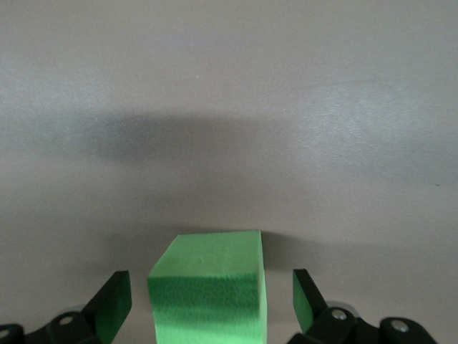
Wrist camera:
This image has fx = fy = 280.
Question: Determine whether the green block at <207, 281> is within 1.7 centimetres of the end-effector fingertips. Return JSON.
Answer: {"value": false}

